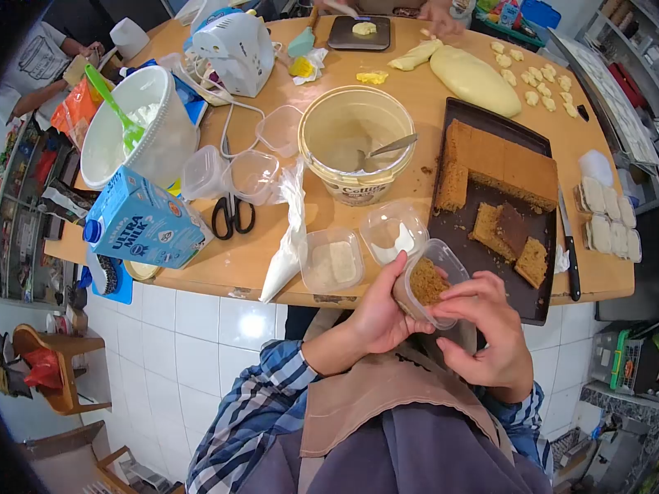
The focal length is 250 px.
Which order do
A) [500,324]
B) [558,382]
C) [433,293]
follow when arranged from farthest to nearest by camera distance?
[558,382]
[433,293]
[500,324]

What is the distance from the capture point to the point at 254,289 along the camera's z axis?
366mm

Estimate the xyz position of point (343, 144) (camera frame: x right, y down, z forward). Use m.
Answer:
(0.019, -0.152, 0.355)

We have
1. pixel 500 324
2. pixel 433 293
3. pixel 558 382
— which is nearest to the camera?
pixel 500 324

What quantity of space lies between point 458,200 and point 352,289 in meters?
0.19

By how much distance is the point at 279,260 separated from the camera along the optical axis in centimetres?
32.5

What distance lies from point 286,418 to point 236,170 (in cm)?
36.3

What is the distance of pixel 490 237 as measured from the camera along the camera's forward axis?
0.998 ft

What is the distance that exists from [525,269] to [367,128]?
0.32 meters

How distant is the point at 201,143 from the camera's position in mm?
423

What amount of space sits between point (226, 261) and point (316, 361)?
20.7 centimetres

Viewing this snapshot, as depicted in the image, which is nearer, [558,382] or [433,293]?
[433,293]

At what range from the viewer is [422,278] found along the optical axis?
0.26 metres

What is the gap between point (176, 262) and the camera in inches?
13.89

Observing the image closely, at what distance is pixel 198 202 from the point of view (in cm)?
39.8

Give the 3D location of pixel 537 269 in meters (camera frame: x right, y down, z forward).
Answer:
(0.325, 0.035, 0.297)

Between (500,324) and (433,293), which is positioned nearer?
(500,324)

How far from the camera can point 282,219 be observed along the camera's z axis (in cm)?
38.3

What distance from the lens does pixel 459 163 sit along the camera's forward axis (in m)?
0.32

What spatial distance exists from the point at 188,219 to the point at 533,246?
0.52 metres

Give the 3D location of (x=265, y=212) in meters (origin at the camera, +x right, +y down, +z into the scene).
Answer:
(-0.100, -0.054, 0.385)

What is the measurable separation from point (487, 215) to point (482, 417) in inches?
11.10
